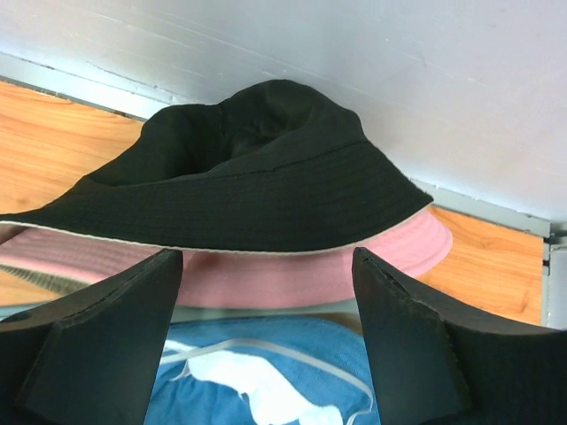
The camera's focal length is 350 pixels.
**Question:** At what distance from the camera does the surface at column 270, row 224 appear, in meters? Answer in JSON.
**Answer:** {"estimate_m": 0.188}

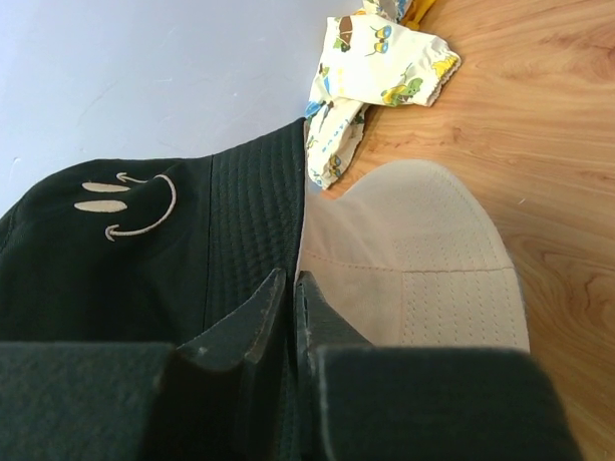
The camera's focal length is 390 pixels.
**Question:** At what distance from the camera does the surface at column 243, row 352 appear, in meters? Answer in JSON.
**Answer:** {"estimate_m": 0.074}

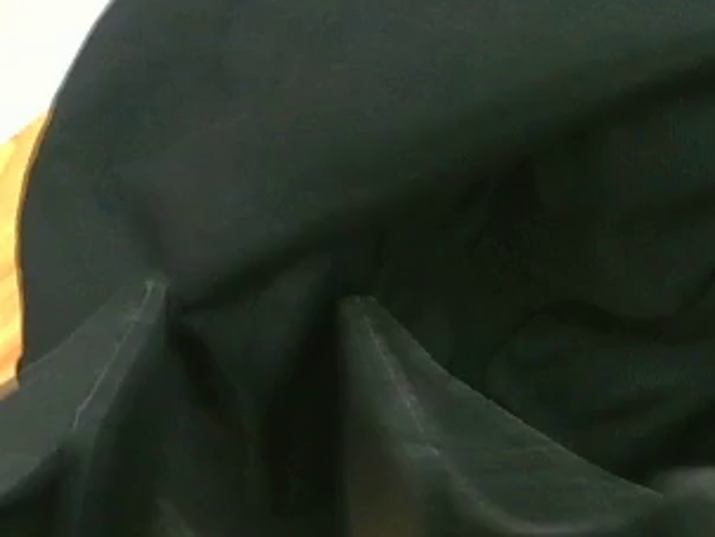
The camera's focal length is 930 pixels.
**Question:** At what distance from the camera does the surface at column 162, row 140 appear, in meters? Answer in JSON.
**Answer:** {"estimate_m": 0.134}

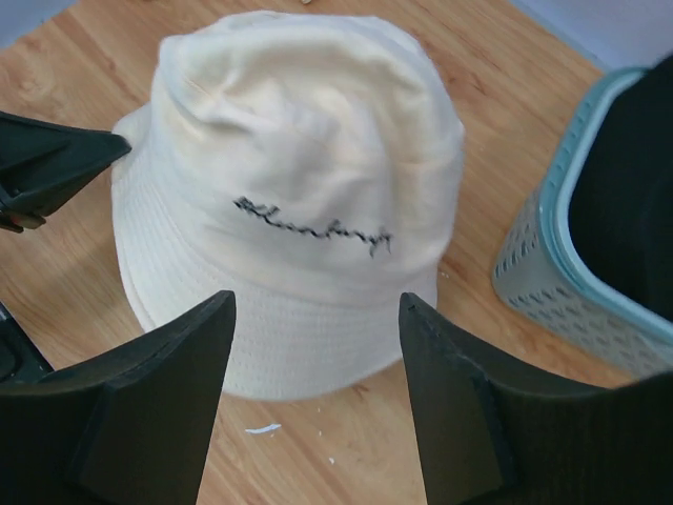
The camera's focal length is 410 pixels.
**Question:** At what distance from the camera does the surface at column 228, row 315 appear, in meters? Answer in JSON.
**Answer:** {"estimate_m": 0.142}

